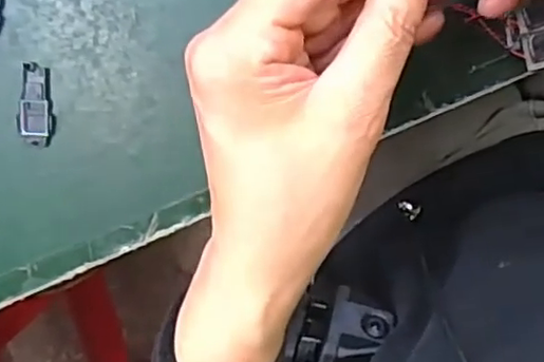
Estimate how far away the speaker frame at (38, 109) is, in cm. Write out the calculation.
Edges: (36, 63), (36, 145)
Real size ≈ 3.9 cm
Size in pixels = 145 − 63 = 82 px
Focal length ≈ 670 px
Distance from the camera = focal length × real size / size in pixels = 670 × 3.9 / 82 = 31.9 cm
